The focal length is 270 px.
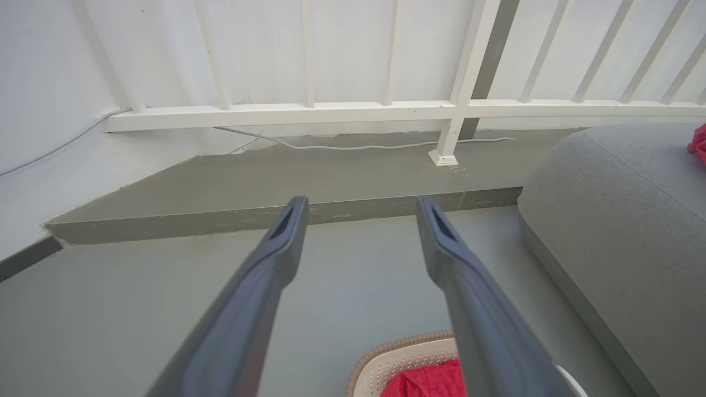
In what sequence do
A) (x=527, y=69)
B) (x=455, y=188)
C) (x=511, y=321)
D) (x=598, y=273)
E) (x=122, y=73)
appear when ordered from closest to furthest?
1. (x=511, y=321)
2. (x=598, y=273)
3. (x=122, y=73)
4. (x=455, y=188)
5. (x=527, y=69)

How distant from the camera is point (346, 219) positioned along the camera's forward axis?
2.320ft

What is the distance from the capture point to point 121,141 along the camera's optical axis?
2.048 ft

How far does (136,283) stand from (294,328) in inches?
14.52

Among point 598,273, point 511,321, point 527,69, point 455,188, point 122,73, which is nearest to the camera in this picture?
point 511,321

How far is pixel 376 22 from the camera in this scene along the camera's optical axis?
2.448 feet

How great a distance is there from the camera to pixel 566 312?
0.55m

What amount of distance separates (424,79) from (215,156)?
27.86 inches

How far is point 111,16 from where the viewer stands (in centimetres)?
49.8

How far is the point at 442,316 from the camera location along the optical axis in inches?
21.03

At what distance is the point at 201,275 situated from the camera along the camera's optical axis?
1.913 feet

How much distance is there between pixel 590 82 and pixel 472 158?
373mm

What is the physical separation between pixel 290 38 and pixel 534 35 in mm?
746

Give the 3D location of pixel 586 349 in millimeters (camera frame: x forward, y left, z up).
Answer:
(490, -452, -315)

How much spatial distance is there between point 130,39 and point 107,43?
6.8 cm

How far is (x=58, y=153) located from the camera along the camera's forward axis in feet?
1.75

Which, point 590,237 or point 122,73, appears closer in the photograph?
point 590,237

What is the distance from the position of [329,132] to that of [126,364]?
0.77m

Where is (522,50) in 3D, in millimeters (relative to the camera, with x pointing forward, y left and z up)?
(832, -541, 441)

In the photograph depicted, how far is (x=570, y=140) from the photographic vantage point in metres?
0.51

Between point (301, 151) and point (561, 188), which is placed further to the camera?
point (301, 151)

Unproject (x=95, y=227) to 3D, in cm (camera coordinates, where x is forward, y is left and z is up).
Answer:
(60.1, 60.7, -9.3)
